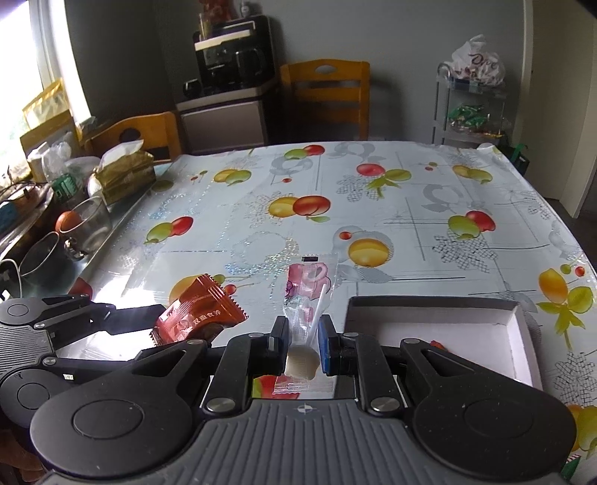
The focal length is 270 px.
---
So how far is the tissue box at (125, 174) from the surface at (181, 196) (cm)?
16.7
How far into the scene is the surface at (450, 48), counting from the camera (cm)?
96.1
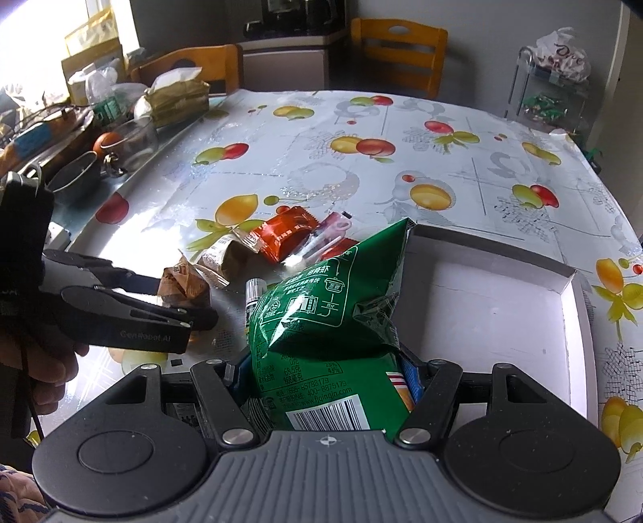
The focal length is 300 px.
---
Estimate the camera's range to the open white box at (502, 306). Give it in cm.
25.6
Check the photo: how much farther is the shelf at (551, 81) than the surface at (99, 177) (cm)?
35.4
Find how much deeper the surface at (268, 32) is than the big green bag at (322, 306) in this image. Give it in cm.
87.4
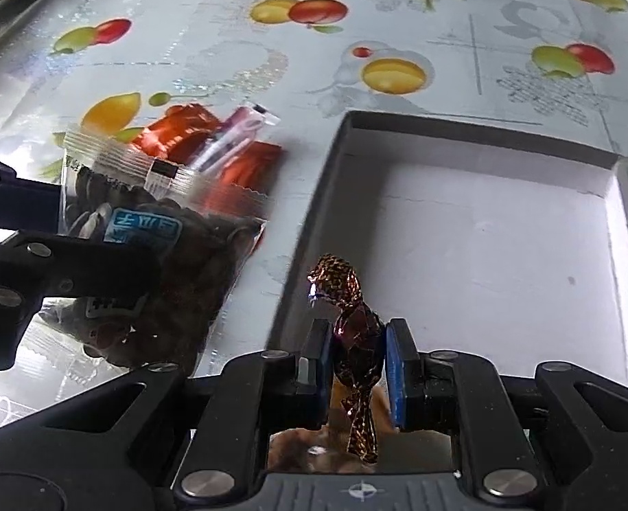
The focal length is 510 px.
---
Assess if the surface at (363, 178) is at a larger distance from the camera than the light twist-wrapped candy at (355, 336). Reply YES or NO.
YES.
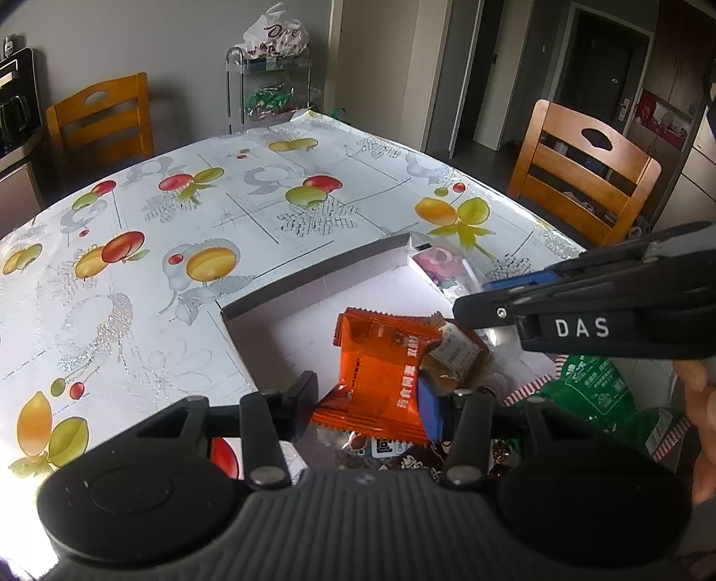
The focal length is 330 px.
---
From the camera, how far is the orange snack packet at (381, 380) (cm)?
14.8
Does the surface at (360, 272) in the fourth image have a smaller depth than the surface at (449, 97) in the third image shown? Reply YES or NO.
YES.
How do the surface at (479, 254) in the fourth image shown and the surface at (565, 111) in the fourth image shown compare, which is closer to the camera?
surface at (479, 254) in the fourth image shown
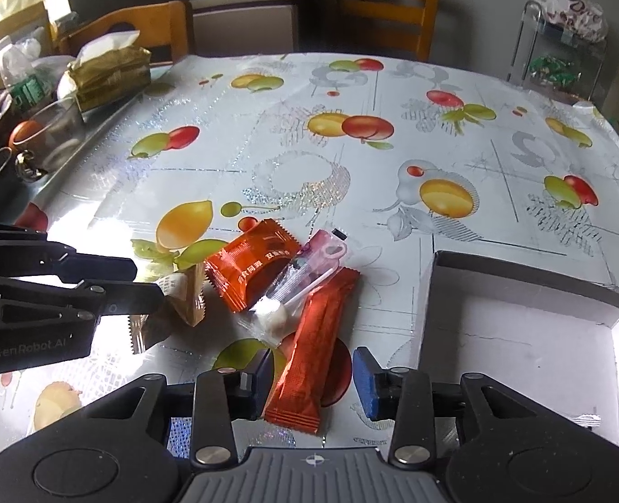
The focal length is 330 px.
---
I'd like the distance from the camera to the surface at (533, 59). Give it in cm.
95.7
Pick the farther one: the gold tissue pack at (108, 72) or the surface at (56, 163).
gold tissue pack at (108, 72)
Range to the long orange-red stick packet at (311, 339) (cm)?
20.8
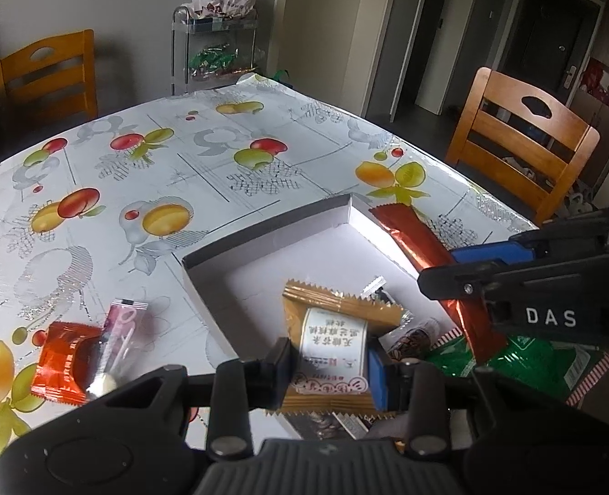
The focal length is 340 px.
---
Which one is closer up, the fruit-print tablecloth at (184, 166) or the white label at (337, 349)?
white label
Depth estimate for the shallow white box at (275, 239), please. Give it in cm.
32.2
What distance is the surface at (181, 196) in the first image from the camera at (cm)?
53.1
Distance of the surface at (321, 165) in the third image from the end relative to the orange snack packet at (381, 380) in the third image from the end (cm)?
43.1
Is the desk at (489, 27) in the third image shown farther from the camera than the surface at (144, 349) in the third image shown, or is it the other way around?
desk at (489, 27) in the third image shown
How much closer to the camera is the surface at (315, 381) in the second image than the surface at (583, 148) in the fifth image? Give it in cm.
28.0
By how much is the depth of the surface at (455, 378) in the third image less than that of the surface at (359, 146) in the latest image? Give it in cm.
41.3
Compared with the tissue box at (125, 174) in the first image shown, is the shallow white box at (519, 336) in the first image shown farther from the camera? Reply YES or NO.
NO.
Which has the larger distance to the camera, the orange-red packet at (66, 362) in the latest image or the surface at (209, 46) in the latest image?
surface at (209, 46) in the latest image
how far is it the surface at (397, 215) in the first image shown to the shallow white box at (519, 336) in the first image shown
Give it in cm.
25.7
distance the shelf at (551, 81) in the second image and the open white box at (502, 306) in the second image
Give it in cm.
125.8
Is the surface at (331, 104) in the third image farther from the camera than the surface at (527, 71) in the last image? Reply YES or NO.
NO.
